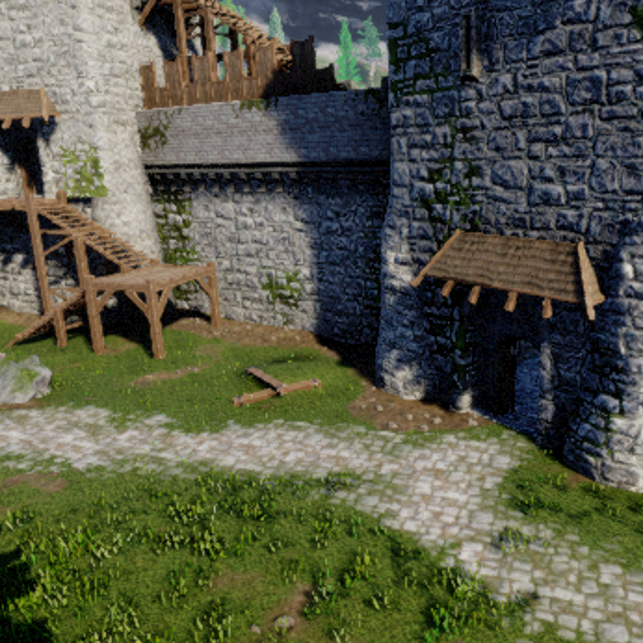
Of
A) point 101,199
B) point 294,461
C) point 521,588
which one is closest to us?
point 521,588

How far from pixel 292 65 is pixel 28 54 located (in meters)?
13.0

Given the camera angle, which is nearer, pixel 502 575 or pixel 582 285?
pixel 502 575

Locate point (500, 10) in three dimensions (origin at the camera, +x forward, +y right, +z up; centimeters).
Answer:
(1477, 472, 819)

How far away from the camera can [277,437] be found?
1824 centimetres

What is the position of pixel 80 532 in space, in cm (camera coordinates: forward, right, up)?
(1456, -520, -467)

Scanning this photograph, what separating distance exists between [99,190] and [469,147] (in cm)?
1938

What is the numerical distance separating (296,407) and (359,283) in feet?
21.8

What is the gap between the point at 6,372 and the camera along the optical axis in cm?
2338

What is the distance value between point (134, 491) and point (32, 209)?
1778 cm

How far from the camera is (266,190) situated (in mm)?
26658

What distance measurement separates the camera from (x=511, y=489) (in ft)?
46.5

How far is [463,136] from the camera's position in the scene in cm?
1665

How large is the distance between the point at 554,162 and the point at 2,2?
2692cm

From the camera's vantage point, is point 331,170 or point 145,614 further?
point 331,170

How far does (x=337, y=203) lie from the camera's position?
24342 mm

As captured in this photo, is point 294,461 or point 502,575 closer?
point 502,575

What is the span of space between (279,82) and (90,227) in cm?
1111

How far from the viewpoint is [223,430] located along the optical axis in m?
19.1

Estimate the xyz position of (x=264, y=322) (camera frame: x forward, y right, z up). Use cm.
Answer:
(2882, -245, 0)

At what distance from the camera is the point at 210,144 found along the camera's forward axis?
90.5 ft

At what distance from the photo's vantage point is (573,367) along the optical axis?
1507 cm

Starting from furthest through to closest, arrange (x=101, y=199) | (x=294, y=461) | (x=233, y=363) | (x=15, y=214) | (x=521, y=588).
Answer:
(x=15, y=214) > (x=101, y=199) > (x=233, y=363) > (x=294, y=461) > (x=521, y=588)
